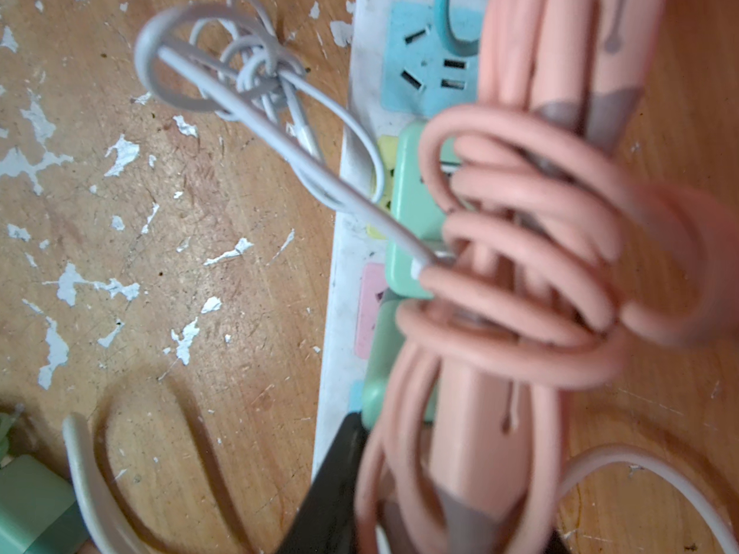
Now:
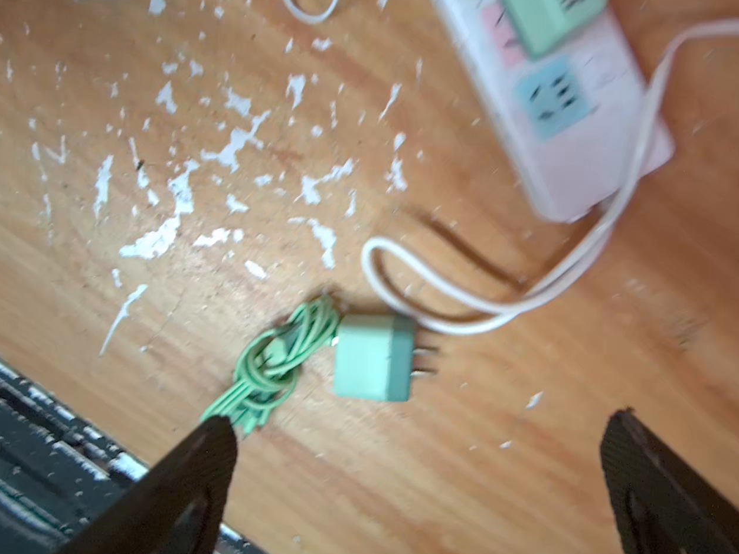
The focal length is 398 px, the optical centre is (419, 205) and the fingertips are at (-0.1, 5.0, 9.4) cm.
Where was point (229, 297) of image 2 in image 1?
out of view
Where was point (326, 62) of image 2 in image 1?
[178, 153]
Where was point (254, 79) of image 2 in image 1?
[75, 107]
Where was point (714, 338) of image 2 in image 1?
out of view
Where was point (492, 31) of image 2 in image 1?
[370, 300]
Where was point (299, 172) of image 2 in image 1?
[67, 255]
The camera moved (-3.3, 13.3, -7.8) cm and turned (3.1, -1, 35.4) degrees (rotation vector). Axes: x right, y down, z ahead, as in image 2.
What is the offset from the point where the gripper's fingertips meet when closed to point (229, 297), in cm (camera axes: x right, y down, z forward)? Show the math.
Match in image 1: out of view, so can't triangulate
Estimated depth: about 25.2 cm
Right of the camera: about -12.0 cm
Down from the camera: about 5.5 cm
From the fingertips = (right, down, depth) - fingertips = (-12.0, 5.5, 25.2) - (-0.1, 5.0, 9.4) = (-11.9, 0.5, 15.8) cm
Between the fingers? no
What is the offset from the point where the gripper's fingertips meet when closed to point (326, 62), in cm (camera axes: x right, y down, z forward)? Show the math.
Match in image 1: (178, 153)
Lens distortion: small
With the camera's turn undone = (178, 153) rotated by (-3.1, 1, -35.4) degrees = (207, 320)
Parallax in y = 320 - 62 = 258 px
Pixels from centre = 320 - 205 = 115 px
Depth = (focal length * move down - pixels from centre * move ahead) / parallax = (398 * 13.3 - 115 * (-7.8)) / 258 = (5293.4 - (-897)) / 258 = 6190.4 / 258 = 24.0 cm
Right of the camera: about -5.6 cm
Down from the camera: about -8.1 cm
From the fingertips = (right, down, depth) - fingertips = (-5.6, -8.1, 24.0) - (-0.1, 5.0, 9.4) = (-5.5, -13.1, 14.6) cm
Between the fingers? no
